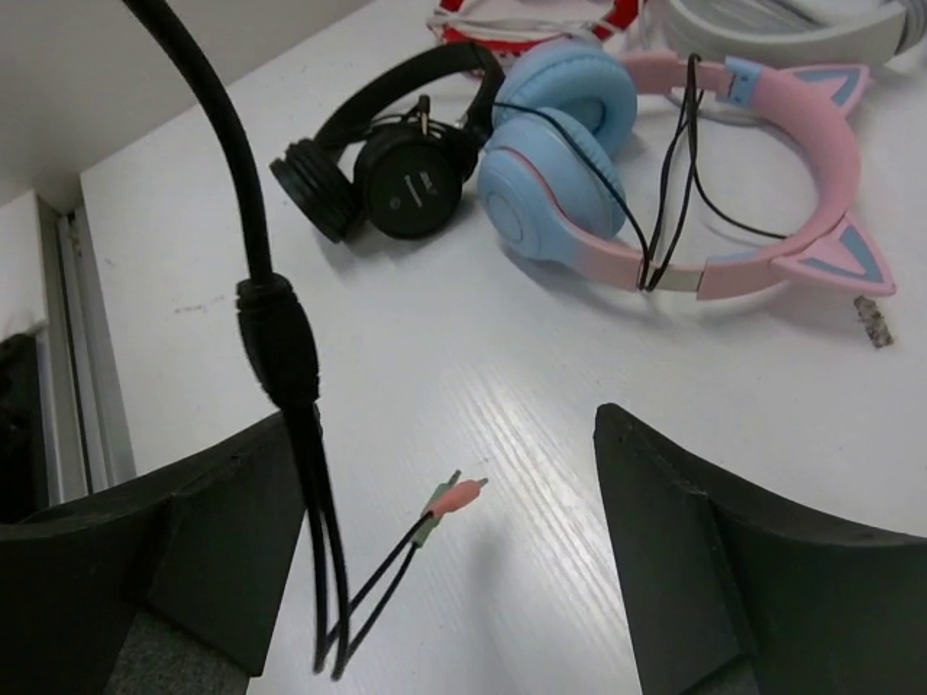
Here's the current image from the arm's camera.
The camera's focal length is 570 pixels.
[request] Taking horizontal pixel position as a number rising toward the right, does the padded ear cup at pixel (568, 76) score higher than the headphones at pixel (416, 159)?
[reply] Yes.
[request] If the padded ear cup were moved slightly rightward in the frame, would it get farther from the headphones in the image?
[reply] Yes.
